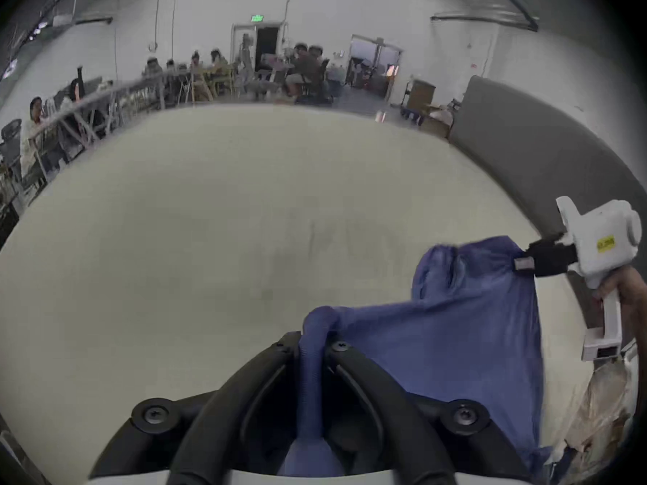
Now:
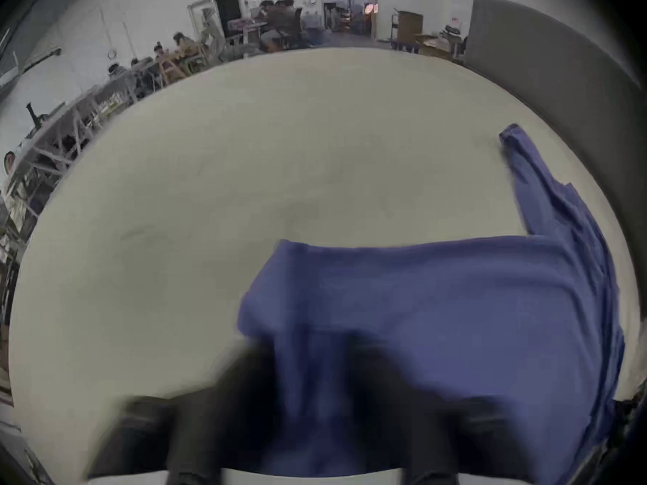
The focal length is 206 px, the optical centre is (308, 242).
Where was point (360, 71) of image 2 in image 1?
[347, 142]
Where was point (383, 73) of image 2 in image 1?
[364, 146]
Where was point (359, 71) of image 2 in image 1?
[346, 142]
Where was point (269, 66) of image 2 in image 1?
[284, 121]
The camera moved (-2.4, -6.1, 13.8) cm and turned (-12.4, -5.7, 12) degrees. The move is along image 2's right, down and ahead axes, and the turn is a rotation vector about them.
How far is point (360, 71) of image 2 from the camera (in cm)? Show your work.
In image 1: (347, 142)
Lens distortion: too large to triangulate
Depth ≈ 36.0 cm
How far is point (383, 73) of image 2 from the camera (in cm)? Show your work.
In image 1: (364, 146)
Lens distortion: too large to triangulate
Depth ≈ 35.8 cm
